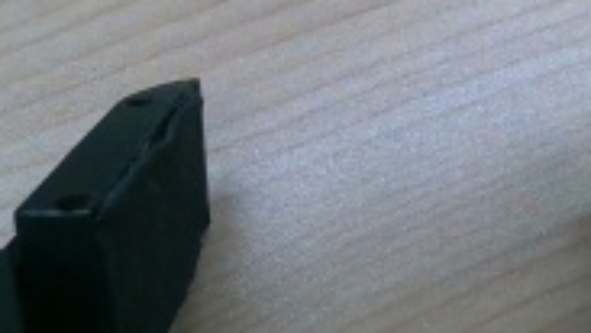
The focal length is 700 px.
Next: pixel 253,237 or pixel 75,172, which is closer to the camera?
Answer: Pixel 75,172.
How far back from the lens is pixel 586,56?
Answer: Approx. 11.8 cm.
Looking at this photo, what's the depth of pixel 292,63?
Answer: Approx. 12.0 cm.
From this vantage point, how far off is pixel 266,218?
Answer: Approx. 10.9 cm.
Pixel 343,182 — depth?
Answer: Approx. 11.1 cm.
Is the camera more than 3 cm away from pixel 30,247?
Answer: Yes.
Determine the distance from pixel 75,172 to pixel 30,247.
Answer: Approx. 0.9 cm.
